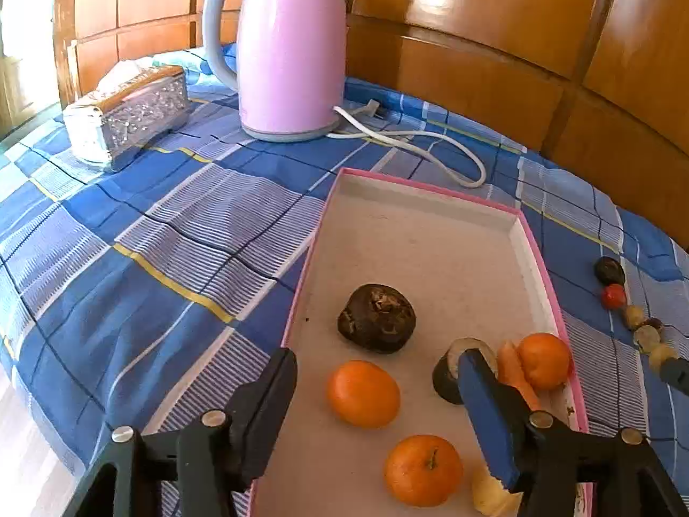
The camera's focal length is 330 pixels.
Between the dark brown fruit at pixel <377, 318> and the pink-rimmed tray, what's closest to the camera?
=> The dark brown fruit
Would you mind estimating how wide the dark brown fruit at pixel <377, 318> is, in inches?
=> Approx. 1.7 inches
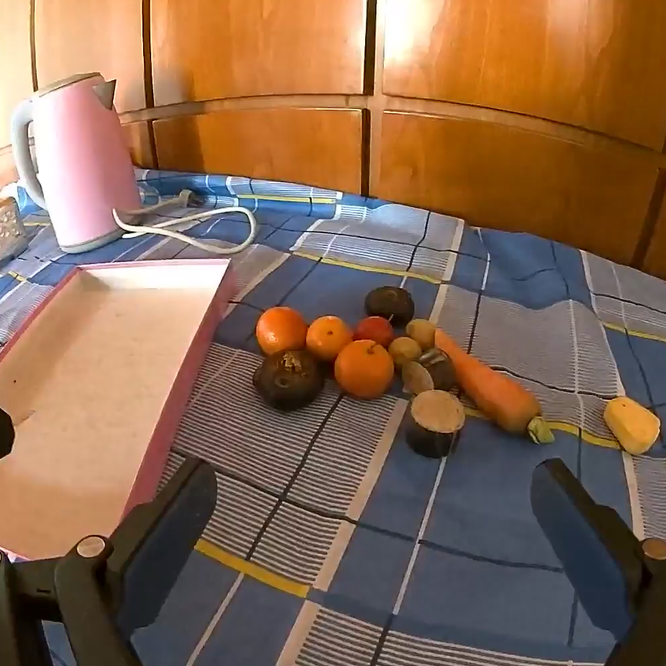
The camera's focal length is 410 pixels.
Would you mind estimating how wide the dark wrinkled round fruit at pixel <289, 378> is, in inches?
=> Approx. 1.8 inches
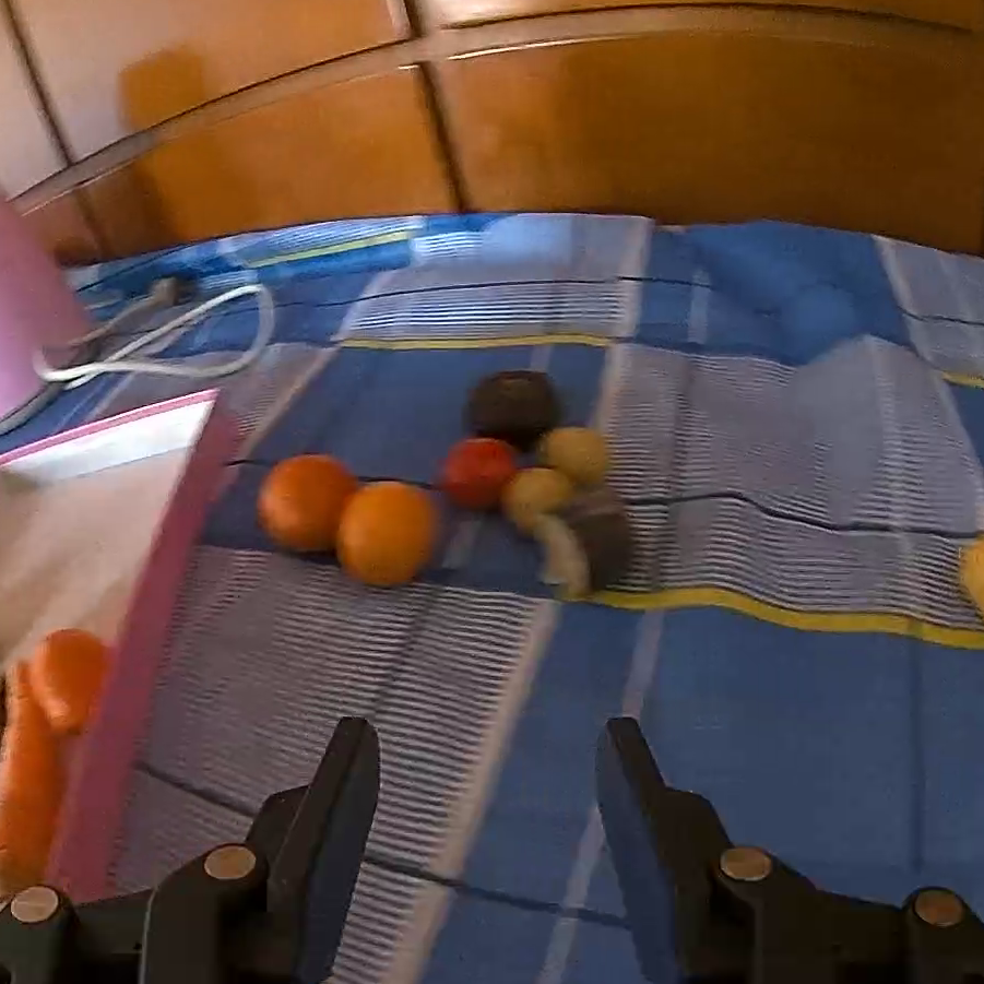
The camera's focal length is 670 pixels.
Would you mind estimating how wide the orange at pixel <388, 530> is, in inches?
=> Approx. 1.4 inches
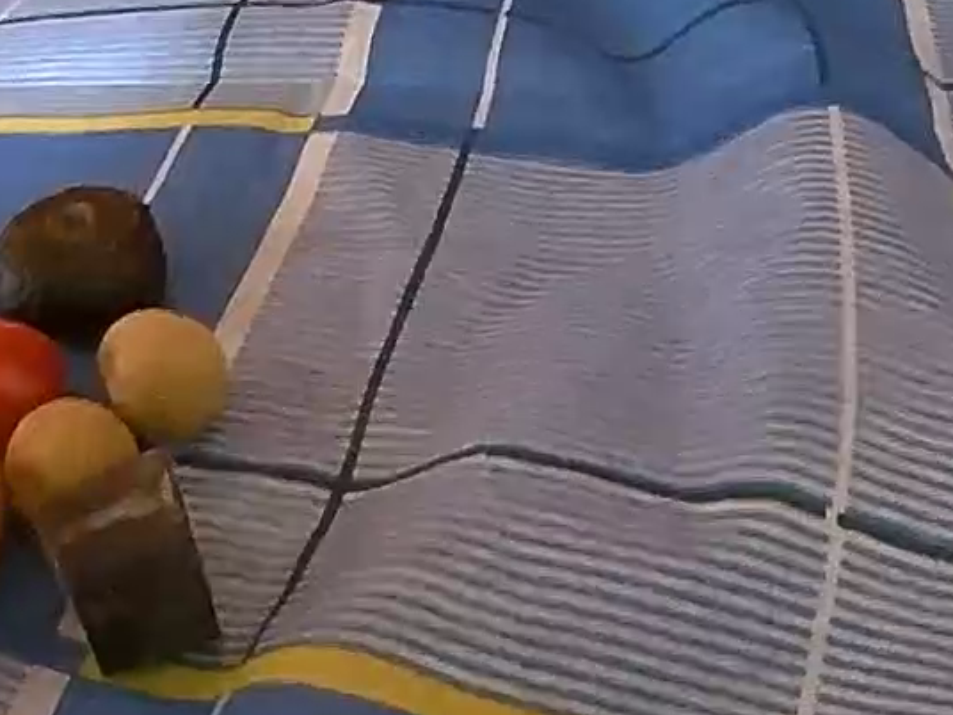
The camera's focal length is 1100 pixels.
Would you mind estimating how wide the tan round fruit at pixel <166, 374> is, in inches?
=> Approx. 0.9 inches
